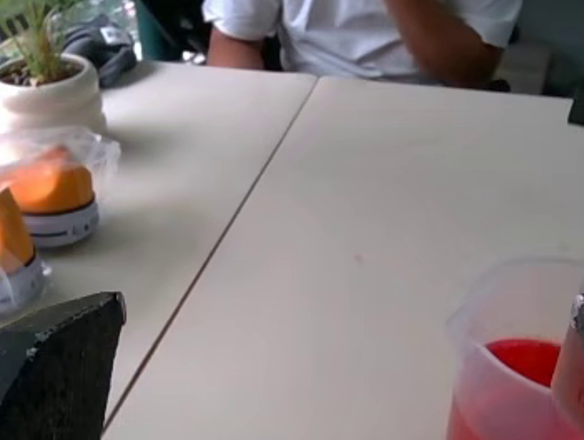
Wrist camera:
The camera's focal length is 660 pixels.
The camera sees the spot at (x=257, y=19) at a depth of 106.0 centimeters.
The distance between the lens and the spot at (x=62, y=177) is 46.2 centimeters.
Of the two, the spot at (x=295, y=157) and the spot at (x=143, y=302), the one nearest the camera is the spot at (x=143, y=302).
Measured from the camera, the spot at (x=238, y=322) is 41.8 centimeters away.
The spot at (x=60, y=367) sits 7.7 centimeters from the camera.
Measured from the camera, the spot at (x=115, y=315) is 10.0 centimeters away.
